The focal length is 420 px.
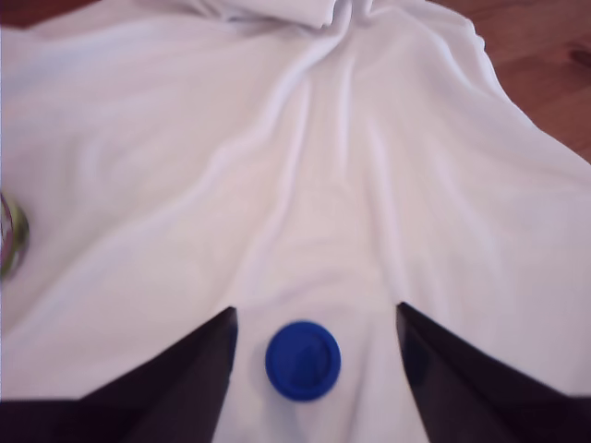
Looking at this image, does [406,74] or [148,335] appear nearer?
[148,335]

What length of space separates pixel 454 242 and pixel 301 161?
0.403ft

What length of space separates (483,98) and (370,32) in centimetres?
11.0

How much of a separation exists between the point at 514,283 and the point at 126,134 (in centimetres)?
28.5

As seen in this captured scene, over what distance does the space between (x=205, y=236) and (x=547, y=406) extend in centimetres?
23.7

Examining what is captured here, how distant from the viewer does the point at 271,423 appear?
0.758ft

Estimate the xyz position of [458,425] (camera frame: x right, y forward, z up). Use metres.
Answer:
(0.034, 0.090, -0.044)

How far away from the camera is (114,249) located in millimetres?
265

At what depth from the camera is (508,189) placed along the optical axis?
31.4 centimetres

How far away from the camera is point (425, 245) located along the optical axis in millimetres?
289

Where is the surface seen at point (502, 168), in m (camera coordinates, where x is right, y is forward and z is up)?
(0.156, 0.322, 0.040)

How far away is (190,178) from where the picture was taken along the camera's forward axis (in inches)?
11.39

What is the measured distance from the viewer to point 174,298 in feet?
0.846

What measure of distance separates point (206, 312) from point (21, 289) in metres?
0.107

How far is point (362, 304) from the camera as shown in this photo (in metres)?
0.267

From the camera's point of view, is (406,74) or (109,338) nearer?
(109,338)

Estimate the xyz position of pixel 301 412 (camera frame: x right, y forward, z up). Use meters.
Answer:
(0.002, 0.235, -0.108)

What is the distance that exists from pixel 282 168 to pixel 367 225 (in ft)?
0.240

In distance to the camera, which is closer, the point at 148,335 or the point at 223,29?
the point at 148,335

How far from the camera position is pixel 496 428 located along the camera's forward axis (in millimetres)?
75

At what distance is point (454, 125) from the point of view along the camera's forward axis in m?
0.334
